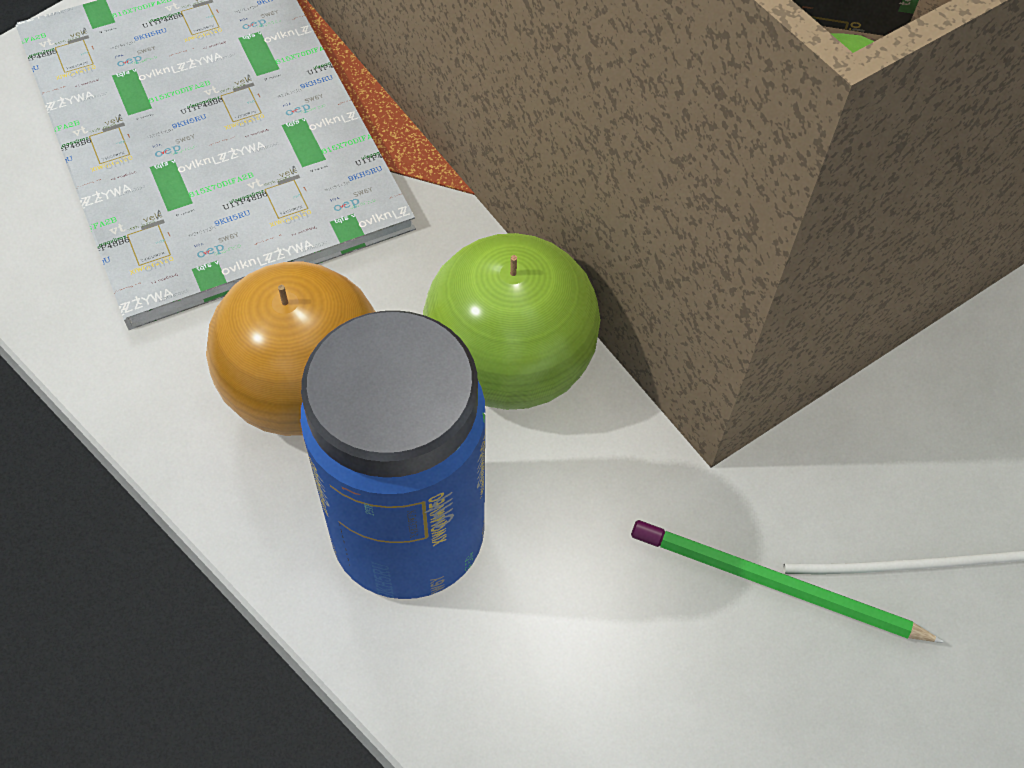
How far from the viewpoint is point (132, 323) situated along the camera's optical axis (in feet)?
1.732

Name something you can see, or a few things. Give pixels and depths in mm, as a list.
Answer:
- pencil (780, 582): 465 mm
- jar (397, 451): 365 mm

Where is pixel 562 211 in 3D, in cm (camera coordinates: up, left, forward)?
(7.2, -2.1, 49.8)

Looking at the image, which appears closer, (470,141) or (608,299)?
(608,299)

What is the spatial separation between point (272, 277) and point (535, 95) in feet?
0.412

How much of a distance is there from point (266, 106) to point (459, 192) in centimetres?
10.7

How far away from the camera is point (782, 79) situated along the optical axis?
33.3 centimetres

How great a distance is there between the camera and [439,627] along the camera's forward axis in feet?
1.509

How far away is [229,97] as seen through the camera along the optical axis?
1.931ft

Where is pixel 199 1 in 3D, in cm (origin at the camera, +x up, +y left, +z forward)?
(20.1, 16.4, 62.3)

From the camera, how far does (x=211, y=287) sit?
0.529 m

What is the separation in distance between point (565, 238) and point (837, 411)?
14.0 centimetres

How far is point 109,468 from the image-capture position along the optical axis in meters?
0.511

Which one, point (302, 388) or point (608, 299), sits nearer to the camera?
point (302, 388)

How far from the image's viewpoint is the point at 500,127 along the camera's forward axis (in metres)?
0.508

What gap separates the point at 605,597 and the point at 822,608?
0.086 m

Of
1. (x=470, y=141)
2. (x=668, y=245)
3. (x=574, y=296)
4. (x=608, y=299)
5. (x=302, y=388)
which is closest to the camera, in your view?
(x=302, y=388)

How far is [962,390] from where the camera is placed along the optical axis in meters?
0.521
